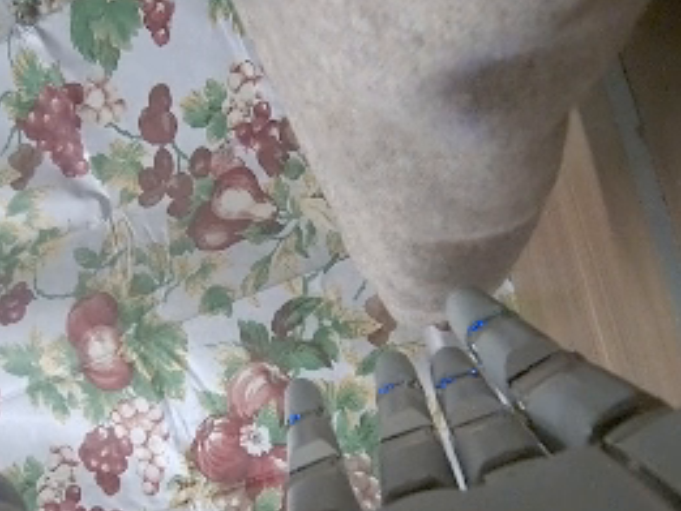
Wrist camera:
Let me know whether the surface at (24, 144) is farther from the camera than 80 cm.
No.
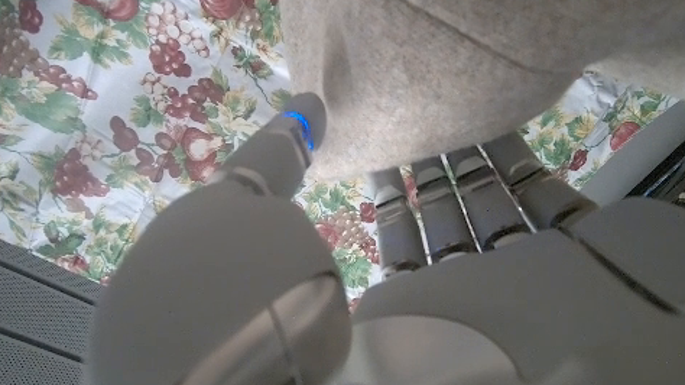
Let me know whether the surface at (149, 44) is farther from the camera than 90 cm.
No.
